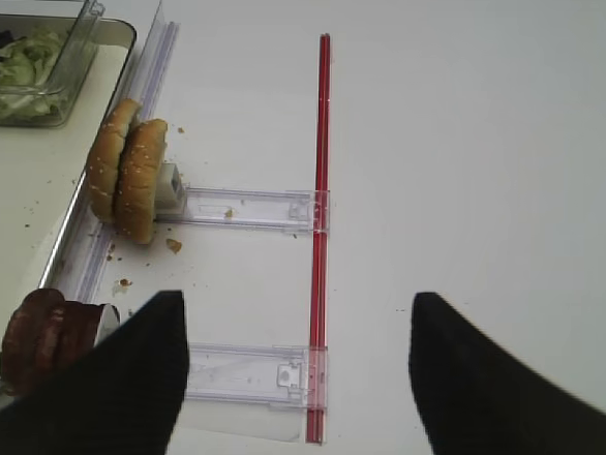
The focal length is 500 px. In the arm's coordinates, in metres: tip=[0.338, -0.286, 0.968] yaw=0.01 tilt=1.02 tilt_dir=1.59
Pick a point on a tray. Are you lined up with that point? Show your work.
Tray: at (22, 171)
Going straight down, the gripper lands: below the picture
Gap right in the picture: about -0.228 m
Gap up in the picture: about 0.217 m
Picture right, in the arm's axes = (cos(yaw), sin(yaw)) = (cos(0.01), sin(0.01)) = (1.000, 0.010)
Picture up, in the arm's axes = (-sin(yaw), cos(yaw)) = (-0.010, 1.000)
Move = gap right * picture right + gap up * picture up = -0.228 * (1.000, 0.010) + 0.217 * (-0.010, 1.000) = (-0.230, 0.215) m
Target = tip + move = (0.338, -0.286) + (-0.230, 0.215) = (0.108, -0.071) m
Length of the move = sqrt((-0.230)^2 + 0.215^2) = 0.315 m
Lined up (within 0.02 m)? 0.315 >= 0.02, so no
